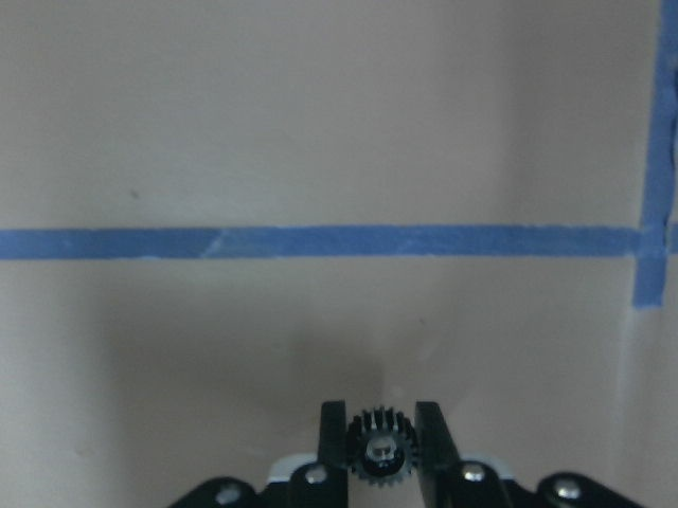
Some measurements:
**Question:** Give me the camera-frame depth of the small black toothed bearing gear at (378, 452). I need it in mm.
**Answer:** 125

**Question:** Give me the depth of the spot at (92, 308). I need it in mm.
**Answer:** 177

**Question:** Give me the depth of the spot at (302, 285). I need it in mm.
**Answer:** 179

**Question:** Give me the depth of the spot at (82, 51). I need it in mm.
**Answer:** 160

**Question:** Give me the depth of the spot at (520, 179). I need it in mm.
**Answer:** 173

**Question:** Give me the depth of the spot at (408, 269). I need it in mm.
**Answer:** 178

